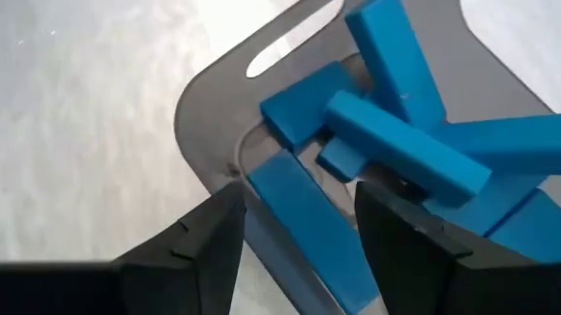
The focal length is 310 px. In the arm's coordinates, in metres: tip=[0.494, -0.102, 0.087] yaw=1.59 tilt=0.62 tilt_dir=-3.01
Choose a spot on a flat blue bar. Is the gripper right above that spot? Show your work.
Flat blue bar: at (296, 204)
Going straight down, the gripper lands at: (300, 204)
Offset right in the picture ≈ -0.002 m
Offset up in the picture ≈ 0.001 m
Picture right, in the arm's axes = (cos(yaw), sin(yaw)) = (cos(1.59), sin(1.59)) = (-0.019, 1.000)
Picture up, in the arm's axes = (-sin(yaw), cos(yaw)) = (-1.000, -0.019)
Move = offset right · picture right + offset up · picture up = -0.002 · (-0.019, 1.000) + 0.001 · (-1.000, -0.019) = (-0.001, -0.002) m
New position = tip + move = (0.494, -0.102) + (-0.001, -0.002) = (0.493, -0.104) m
Length of the move = √((-0.001)² + (-0.002)²) = 0.002 m
Lined up (within 0.02 m)? 0.002 < 0.02, so yes
